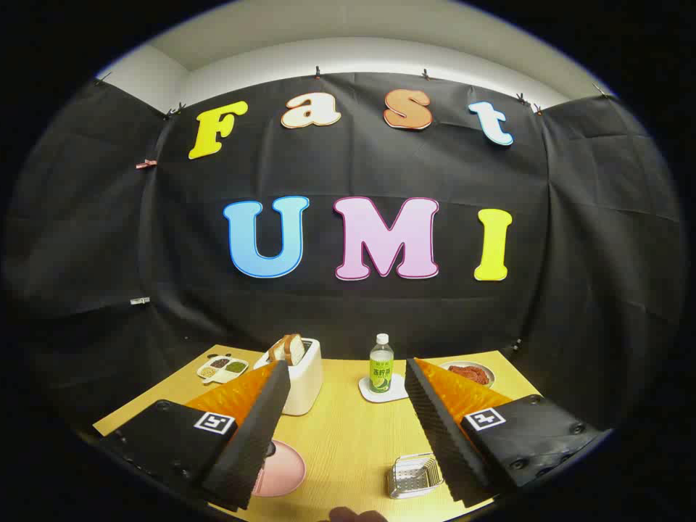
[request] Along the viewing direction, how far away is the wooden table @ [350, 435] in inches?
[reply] 15.4
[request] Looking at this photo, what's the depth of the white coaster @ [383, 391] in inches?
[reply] 21.3
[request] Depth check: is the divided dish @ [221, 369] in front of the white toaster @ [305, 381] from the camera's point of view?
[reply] no
